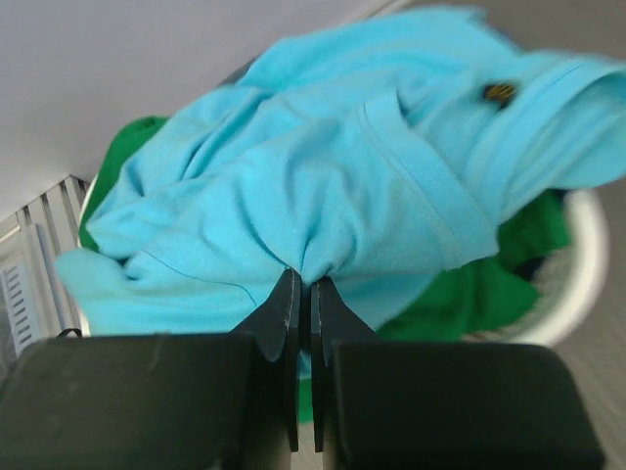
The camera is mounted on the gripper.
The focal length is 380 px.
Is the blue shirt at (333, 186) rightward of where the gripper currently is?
yes
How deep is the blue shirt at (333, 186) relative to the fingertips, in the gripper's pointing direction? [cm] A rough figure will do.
3 centimetres
